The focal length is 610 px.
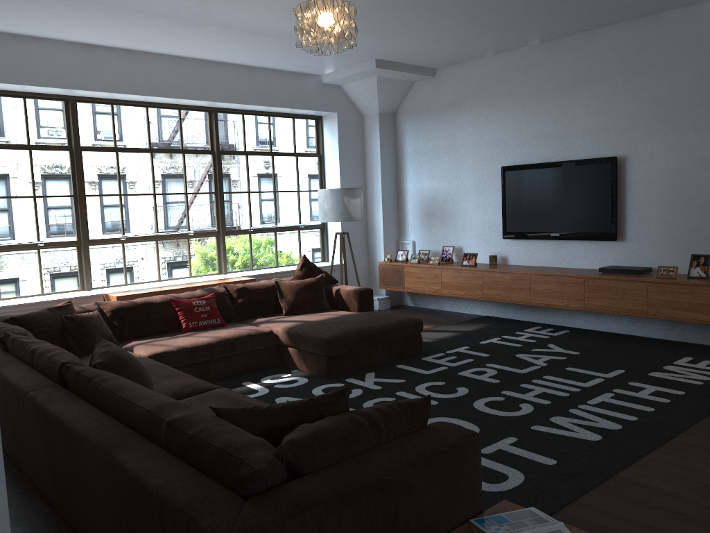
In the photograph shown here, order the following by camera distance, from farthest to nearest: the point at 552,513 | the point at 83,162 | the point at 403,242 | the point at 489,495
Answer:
the point at 403,242 > the point at 83,162 > the point at 489,495 > the point at 552,513

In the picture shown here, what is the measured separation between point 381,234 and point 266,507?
6522 mm

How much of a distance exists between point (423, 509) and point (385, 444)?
0.81 feet

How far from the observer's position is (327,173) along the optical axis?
812cm

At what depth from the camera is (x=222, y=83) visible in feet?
22.2

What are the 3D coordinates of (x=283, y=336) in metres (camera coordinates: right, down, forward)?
(-0.61, 0.60, 5.27)

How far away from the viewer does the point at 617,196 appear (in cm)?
594

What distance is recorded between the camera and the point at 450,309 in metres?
7.73

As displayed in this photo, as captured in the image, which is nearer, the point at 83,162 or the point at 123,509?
the point at 123,509

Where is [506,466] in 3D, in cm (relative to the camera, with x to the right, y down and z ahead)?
(78, 103, 318)

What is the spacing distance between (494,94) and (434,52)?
853 mm

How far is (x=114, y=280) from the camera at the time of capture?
6461 mm

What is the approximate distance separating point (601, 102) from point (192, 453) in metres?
5.45

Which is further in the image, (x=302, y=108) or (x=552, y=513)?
(x=302, y=108)

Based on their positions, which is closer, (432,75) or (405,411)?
(405,411)

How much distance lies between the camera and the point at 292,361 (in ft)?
17.2

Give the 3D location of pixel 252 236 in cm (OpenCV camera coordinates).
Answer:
(-126, -37, 755)

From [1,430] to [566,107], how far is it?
223 inches

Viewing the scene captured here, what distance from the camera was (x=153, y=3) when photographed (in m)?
4.76

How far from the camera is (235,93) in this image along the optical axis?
6.87 meters

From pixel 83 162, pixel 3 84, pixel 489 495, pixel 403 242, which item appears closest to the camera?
pixel 489 495

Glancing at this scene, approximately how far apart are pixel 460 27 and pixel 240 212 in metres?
3.28

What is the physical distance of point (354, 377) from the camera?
16.2ft
